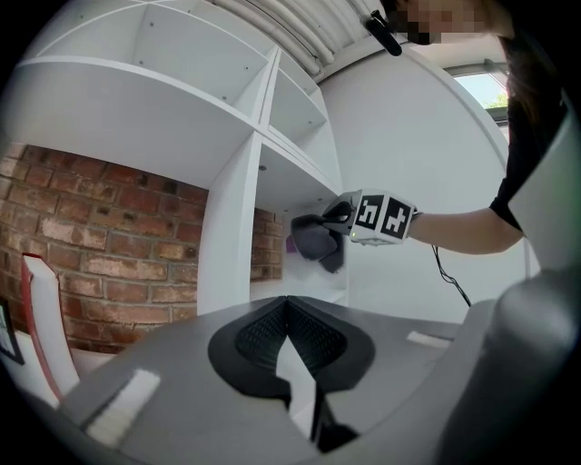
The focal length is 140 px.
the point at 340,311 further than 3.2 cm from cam Yes.
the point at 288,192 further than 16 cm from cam Yes.
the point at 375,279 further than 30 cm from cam Yes.
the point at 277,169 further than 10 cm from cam Yes.
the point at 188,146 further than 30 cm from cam No.
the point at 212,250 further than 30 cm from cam No.
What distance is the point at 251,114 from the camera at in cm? 16.7
